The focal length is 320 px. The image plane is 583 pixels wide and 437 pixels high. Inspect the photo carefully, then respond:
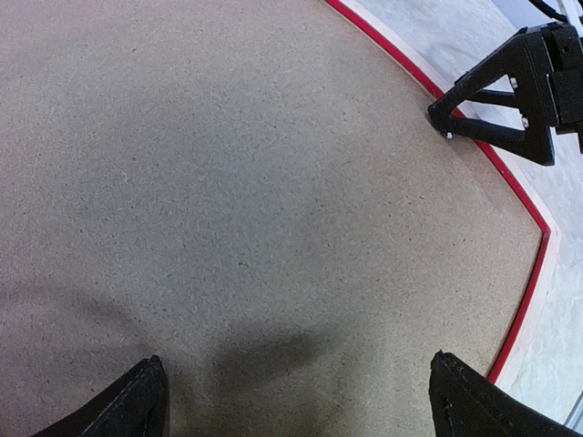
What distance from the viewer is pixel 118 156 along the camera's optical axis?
0.403 ft

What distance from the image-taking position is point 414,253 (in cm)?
14.8

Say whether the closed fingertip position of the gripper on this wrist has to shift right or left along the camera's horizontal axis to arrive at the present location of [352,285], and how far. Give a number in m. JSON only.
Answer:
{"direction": "right", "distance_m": 0.025}

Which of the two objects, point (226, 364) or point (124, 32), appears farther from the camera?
point (124, 32)

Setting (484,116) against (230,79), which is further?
(484,116)

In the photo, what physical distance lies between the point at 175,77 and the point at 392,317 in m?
0.154

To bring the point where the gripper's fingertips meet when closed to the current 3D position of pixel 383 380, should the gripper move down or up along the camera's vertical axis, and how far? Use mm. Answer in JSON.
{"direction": "down", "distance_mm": 18}

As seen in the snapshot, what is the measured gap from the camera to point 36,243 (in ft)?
0.333

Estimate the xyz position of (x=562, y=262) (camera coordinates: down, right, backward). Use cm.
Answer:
(3.7, 22.9, -20.3)

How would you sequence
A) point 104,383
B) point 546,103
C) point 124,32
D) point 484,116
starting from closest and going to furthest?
point 104,383 < point 546,103 < point 124,32 < point 484,116

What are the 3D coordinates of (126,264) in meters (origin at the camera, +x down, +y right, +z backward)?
(0.017, -0.063, -0.110)

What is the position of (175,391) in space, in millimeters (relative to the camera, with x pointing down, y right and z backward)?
(62, -42, -99)

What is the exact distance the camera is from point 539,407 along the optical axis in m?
0.152

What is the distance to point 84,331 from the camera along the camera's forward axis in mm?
97

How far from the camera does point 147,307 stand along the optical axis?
10.7 centimetres

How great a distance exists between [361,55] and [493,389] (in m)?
0.195

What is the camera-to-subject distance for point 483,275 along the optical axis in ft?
0.518

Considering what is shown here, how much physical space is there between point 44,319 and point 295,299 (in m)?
0.101

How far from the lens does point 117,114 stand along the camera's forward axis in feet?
0.422

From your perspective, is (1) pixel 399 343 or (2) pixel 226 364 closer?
(2) pixel 226 364

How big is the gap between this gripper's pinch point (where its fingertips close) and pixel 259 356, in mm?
23

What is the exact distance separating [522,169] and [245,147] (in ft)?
0.750

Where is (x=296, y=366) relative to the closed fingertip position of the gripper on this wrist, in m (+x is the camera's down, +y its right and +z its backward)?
(0.006, 0.000, -0.021)

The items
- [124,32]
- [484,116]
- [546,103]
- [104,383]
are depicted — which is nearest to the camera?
[104,383]

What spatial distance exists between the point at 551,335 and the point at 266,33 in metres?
0.286

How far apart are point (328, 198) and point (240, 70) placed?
0.269 feet

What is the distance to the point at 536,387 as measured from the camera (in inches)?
6.06
